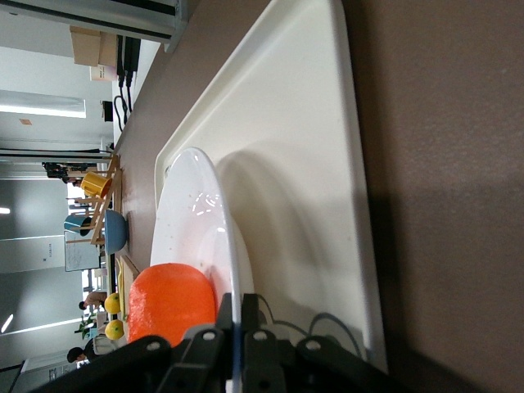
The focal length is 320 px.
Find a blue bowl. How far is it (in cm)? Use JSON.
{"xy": [115, 225], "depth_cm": 89.8}
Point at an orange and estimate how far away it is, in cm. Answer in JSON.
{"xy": [172, 296], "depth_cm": 21.4}
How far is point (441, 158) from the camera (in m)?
0.10
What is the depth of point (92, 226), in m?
1.11
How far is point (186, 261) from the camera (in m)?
0.29
